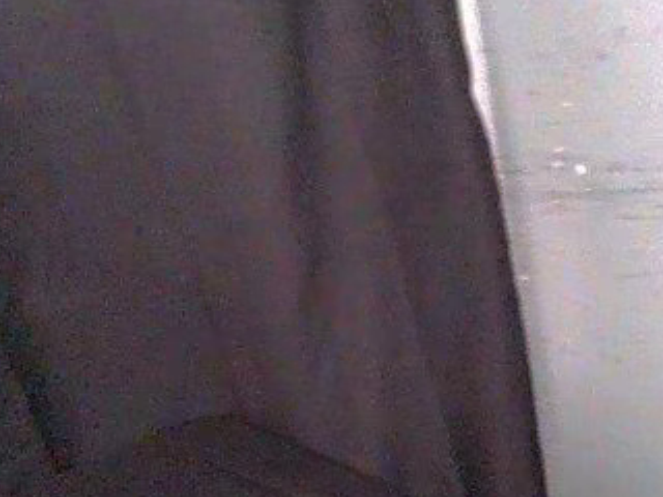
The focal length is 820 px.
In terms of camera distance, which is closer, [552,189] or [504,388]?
[552,189]

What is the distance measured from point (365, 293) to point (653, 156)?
30.6 cm

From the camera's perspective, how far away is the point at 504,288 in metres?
0.821

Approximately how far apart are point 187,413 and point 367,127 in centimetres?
33.7

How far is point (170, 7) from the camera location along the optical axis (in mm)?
742

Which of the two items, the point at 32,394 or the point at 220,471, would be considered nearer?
the point at 220,471

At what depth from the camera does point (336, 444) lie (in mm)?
865

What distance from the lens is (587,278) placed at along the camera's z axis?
0.780 meters

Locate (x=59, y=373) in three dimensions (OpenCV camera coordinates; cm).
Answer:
(-25.1, 11.7, 75.4)

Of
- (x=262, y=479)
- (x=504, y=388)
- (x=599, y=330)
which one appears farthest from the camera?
(x=504, y=388)

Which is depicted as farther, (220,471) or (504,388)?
(504,388)

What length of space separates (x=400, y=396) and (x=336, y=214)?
0.684 ft

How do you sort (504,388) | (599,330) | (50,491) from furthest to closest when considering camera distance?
(504,388)
(599,330)
(50,491)

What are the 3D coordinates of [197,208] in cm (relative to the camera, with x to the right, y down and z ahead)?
(-12.6, -3.7, 78.7)

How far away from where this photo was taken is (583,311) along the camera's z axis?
794 millimetres

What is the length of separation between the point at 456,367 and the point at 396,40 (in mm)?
334

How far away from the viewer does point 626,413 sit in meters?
0.784

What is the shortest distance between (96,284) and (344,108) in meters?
0.286

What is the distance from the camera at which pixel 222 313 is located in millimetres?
818

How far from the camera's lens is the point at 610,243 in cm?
75.0

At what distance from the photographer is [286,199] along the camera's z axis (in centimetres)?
80.7

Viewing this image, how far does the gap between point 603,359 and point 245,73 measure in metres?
0.439

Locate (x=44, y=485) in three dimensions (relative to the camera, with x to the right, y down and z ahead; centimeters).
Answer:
(-26.5, 21.9, 74.4)
